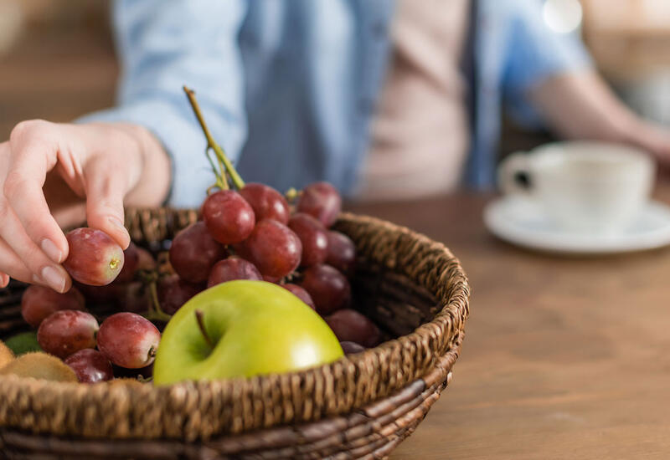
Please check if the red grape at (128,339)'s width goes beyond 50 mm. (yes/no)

no

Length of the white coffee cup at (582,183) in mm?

Roughly 112 mm at its longest.

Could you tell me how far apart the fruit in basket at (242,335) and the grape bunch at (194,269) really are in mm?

They're about 100 mm apart.

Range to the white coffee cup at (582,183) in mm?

The white coffee cup at (582,183) sits about 763 mm away.

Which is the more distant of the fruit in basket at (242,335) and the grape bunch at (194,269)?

The grape bunch sits farther back.

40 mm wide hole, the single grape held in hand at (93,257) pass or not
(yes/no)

yes

